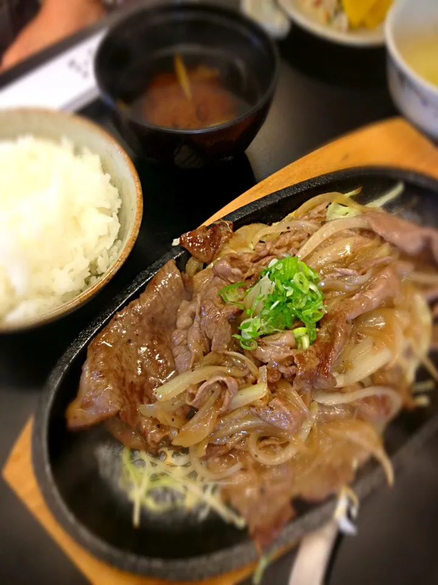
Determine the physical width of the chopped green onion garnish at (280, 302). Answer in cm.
Around 4.9 cm.

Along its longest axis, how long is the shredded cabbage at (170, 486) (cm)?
Around 6.3 cm.

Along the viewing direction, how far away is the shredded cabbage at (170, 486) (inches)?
Around 10.6 in.

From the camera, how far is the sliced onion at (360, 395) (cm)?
Around 29.3 cm.

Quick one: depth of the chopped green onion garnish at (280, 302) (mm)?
Around 284 mm.

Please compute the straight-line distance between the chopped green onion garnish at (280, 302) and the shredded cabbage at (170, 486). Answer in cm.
Around 10.3 cm.

